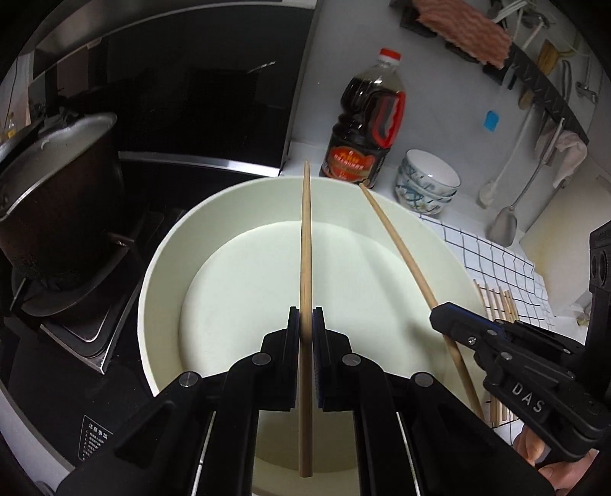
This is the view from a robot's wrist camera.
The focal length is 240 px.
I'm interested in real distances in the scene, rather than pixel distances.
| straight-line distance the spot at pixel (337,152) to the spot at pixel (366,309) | 25 centimetres |
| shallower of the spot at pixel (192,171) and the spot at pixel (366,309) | the spot at pixel (366,309) |
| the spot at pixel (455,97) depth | 30 centimetres |
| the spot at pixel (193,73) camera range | 26 centimetres |
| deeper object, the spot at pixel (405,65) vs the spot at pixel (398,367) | the spot at pixel (405,65) |
